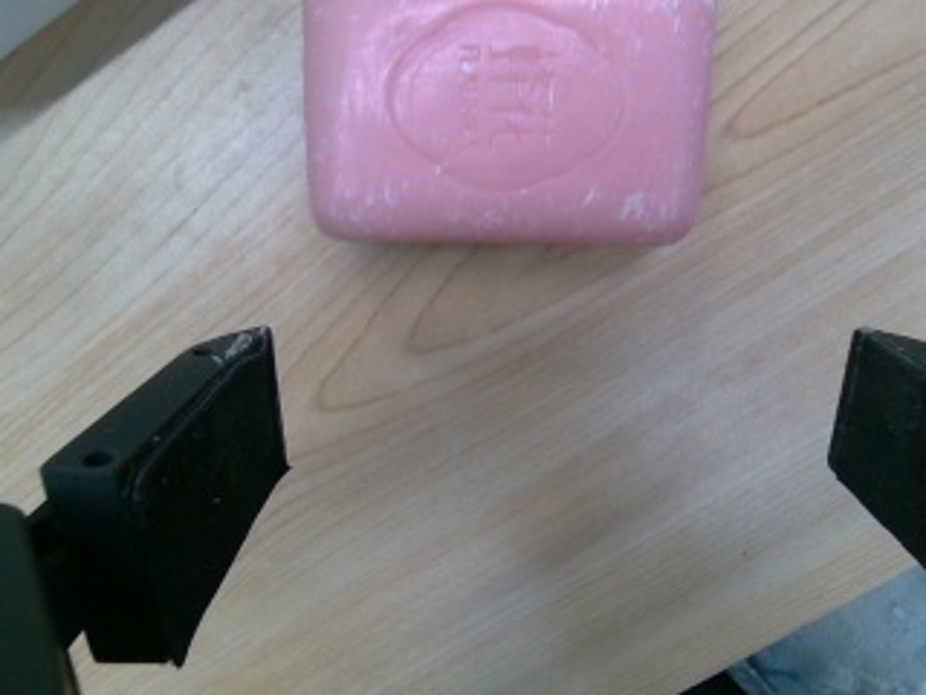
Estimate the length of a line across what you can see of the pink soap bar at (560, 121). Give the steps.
Physical size ≈ 7.5 cm
Edge pixels: (305, 121), (707, 121)
Size in pixels = 707 − 305 = 402 px
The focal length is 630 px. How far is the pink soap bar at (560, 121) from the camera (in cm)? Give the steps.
Depth = focal length × physical size / size in pixels = 630 × 7.5 / 402 = 11.8 cm
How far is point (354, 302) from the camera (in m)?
0.153
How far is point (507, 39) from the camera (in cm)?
11.2
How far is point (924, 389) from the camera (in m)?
0.079
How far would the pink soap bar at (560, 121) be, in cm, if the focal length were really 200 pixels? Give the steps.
Depth = focal length × physical size / size in pixels = 200 × 7.5 / 402 = 3.7 cm
